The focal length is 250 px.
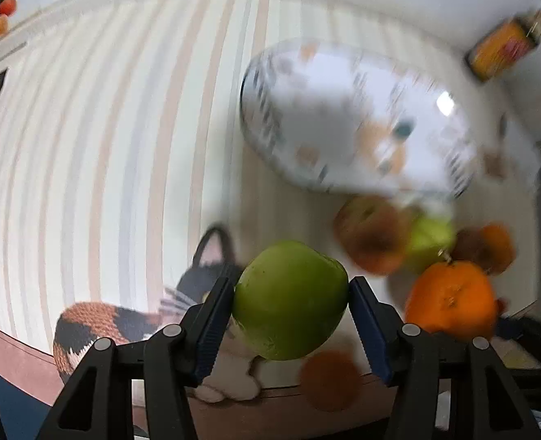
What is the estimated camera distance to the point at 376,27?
255 mm

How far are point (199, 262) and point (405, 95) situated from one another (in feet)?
0.93

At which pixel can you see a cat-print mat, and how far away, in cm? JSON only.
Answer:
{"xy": [125, 318], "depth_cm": 18.5}

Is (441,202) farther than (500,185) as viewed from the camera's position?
No

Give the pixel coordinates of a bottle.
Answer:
[508, 45]

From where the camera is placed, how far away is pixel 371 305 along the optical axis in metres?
0.09

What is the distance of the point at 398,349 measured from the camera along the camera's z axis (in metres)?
0.07

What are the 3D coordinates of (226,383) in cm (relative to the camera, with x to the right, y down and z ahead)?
(-4.2, 14.7, 19.0)

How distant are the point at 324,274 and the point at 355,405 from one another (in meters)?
0.20

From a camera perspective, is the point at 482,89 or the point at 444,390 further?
the point at 482,89

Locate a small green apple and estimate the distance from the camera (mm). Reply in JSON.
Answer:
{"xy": [290, 300], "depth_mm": 102}

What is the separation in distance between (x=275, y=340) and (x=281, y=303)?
1.9 cm

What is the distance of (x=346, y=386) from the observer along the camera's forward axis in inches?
7.89

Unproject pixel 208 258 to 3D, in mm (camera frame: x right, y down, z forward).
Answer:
(-51, 32, 200)

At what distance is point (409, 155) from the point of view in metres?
0.23

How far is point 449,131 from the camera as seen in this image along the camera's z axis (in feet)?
0.77

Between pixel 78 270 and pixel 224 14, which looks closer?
pixel 78 270

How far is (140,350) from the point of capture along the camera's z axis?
69 mm

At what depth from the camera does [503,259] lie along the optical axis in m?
0.19

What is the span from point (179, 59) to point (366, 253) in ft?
0.85
